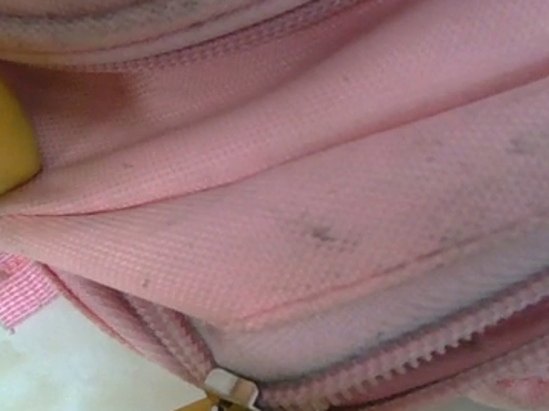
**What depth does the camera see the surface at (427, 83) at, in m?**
0.077 m.

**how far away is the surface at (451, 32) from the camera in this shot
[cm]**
7.7 cm.

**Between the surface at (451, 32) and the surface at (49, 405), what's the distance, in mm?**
116 mm.

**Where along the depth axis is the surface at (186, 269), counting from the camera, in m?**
0.080 m.

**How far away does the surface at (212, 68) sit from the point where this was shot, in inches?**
3.5 in.

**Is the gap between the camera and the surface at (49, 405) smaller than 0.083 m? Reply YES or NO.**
NO.

